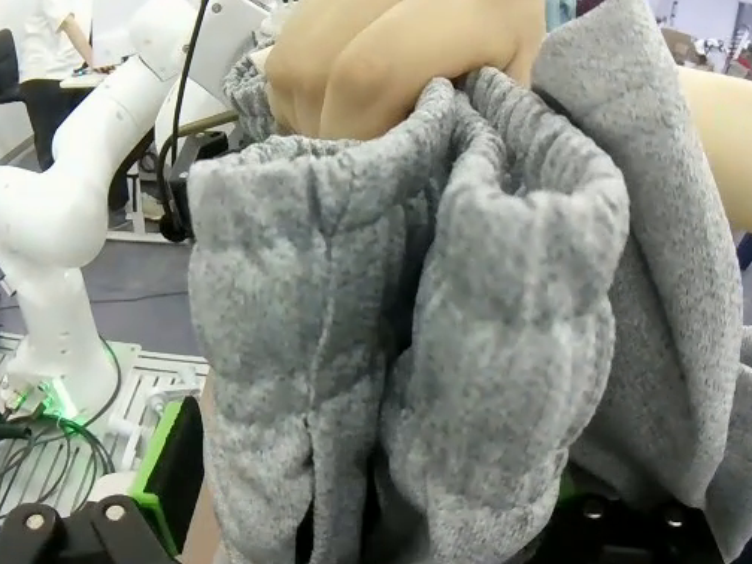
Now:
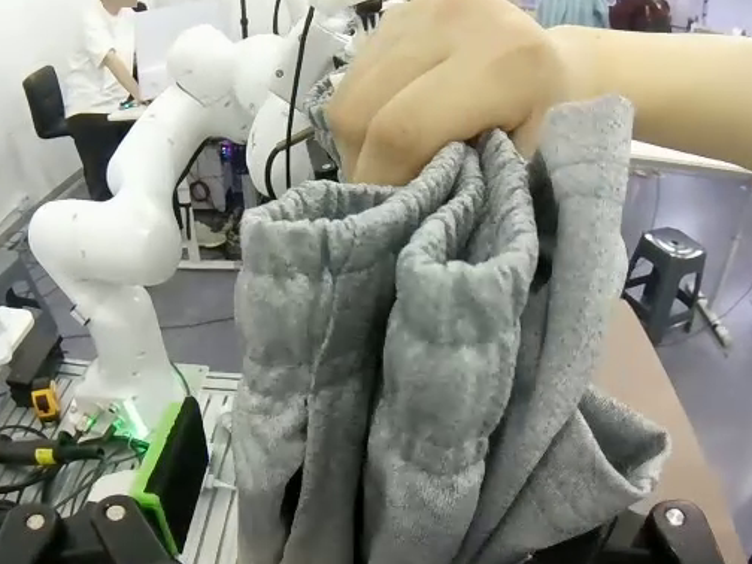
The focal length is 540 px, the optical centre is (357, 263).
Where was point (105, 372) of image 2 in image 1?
[34, 348]
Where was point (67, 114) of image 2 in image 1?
[21, 79]
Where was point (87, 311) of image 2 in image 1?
[15, 283]
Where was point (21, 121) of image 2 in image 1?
out of view
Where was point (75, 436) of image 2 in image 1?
[4, 414]
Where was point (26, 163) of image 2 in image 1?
out of view
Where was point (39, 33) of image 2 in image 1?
out of view
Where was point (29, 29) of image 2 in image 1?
out of view
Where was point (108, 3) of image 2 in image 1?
out of view
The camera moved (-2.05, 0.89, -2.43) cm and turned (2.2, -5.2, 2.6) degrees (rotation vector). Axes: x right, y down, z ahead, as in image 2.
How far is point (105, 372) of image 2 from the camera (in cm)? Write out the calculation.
Same point in image 1: (34, 348)
Lens distortion: too large to triangulate
Depth by eye ≈ 76.8 cm
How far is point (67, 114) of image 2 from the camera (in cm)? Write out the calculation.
Same point in image 1: (21, 79)
Lens distortion: too large to triangulate
Depth by eye ≈ 254.1 cm
